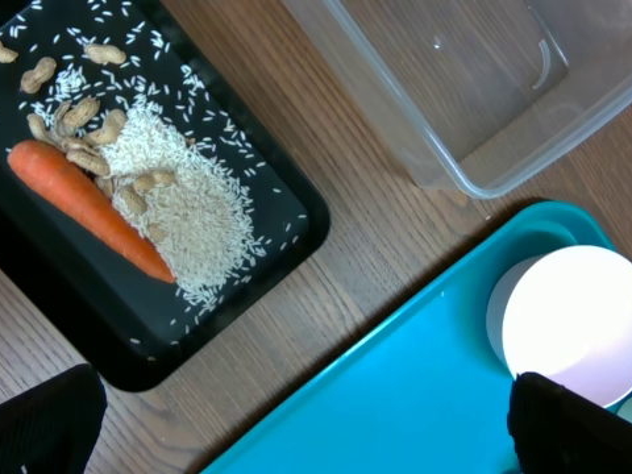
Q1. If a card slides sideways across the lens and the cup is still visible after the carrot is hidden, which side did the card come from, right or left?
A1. left

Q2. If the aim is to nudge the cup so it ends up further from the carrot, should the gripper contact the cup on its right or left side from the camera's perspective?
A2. left

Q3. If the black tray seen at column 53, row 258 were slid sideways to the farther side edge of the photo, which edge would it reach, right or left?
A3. right

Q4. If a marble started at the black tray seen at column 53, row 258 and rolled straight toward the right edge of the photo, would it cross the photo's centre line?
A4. yes

